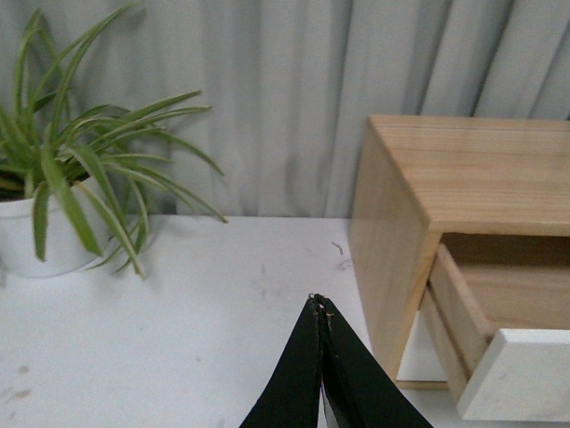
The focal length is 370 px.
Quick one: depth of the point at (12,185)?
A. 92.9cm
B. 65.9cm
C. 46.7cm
C.

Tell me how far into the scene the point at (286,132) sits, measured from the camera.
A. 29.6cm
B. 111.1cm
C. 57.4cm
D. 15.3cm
C.

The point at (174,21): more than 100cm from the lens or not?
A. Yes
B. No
B.

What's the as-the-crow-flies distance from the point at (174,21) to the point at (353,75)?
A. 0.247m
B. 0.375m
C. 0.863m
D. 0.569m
A.

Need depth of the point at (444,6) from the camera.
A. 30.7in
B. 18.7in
B.

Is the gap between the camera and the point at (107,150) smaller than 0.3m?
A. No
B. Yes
A.

